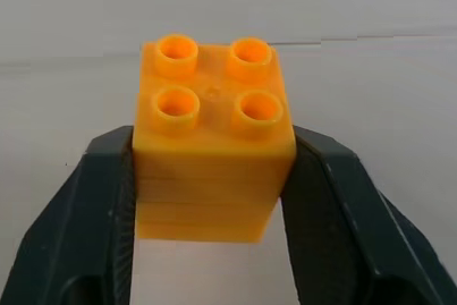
I'd like to know the width of the orange-yellow cube. Report lengths in millimetres. 31mm
Compute the real length of the orange-yellow cube. Report lengths in millimetres. 45mm
